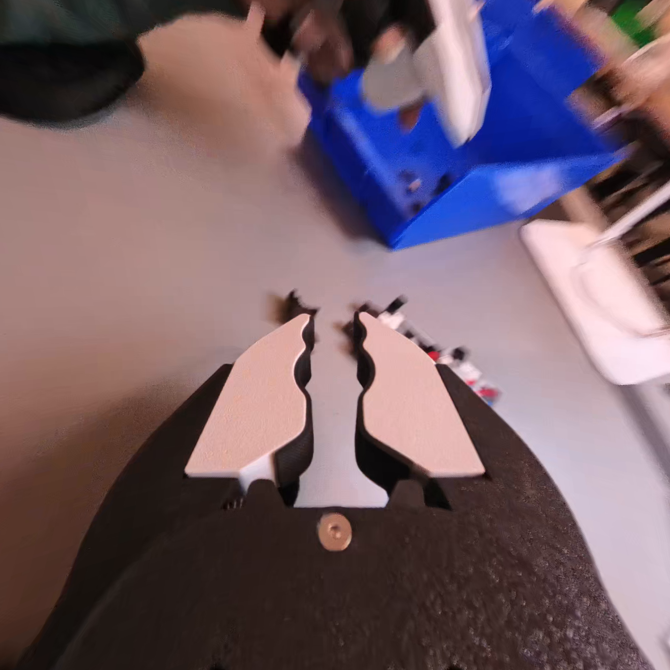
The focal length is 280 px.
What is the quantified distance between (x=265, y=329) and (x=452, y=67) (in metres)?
0.18

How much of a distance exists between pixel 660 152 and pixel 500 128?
1.43m

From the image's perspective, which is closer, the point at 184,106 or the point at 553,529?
the point at 553,529

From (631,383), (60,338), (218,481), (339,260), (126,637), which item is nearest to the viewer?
(126,637)

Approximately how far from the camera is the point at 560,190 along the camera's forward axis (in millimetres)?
322

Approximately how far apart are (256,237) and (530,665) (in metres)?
0.25

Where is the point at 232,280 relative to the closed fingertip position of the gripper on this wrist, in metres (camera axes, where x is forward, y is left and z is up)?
(0.065, 0.076, 0.033)

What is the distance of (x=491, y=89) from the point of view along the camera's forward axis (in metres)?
0.38

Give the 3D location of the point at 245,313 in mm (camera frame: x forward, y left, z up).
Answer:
(202, 64, 15)

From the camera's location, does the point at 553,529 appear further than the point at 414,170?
No

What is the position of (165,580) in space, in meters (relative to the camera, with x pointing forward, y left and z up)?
(0.044, 0.026, -0.038)

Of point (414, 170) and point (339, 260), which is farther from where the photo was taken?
point (414, 170)

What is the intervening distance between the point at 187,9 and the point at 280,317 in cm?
21.2

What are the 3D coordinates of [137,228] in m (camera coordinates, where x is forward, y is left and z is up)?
(0.200, 0.141, 0.076)

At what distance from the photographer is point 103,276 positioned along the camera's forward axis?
7.09 inches

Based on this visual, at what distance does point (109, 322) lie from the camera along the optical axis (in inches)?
6.74

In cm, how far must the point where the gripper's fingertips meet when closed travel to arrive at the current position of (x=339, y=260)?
12.0

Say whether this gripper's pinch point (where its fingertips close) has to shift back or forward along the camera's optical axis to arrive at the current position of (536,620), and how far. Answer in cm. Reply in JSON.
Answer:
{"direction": "back", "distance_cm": 10.4}

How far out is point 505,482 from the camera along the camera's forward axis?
0.201 ft

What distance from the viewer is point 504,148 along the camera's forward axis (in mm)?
393

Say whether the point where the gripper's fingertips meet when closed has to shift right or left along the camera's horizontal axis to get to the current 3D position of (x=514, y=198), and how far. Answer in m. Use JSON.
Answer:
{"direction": "right", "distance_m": 0.185}

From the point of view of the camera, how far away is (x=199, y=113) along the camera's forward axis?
0.27 metres

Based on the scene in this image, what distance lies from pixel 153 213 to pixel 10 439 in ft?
0.53

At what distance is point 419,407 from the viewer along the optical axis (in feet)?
0.26

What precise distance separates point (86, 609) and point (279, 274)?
202 mm

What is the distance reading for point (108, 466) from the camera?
14.5cm

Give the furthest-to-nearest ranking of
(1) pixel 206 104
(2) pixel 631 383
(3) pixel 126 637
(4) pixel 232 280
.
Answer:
(2) pixel 631 383
(1) pixel 206 104
(4) pixel 232 280
(3) pixel 126 637
